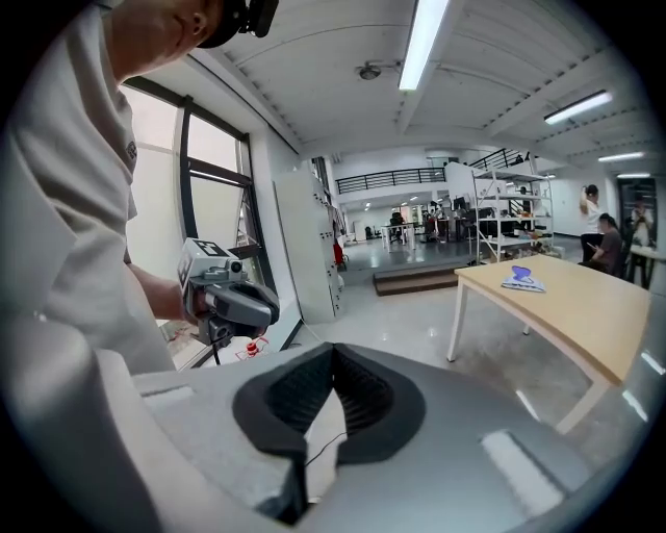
Say which is more distant from the camera: the spot at (356, 165) or the spot at (230, 204). -> the spot at (356, 165)
Tell me the distance between the spot at (430, 305) and the spot at (356, 165). Answer in meters. -> around 4.75 metres
Does the spot at (430, 305) fall at a range of less than 1.2 metres from the camera? -> no
Say the depth of the spot at (464, 287). Answer in meters. -> around 0.86 metres
What depth does the camera see the spot at (395, 290) at (meters)? -> around 2.44 metres
distance from camera to the spot at (302, 324) (meters)? -> around 2.03 metres
From the camera's point of view, is the spot at (396, 156) more than 3.3 metres away? -> yes
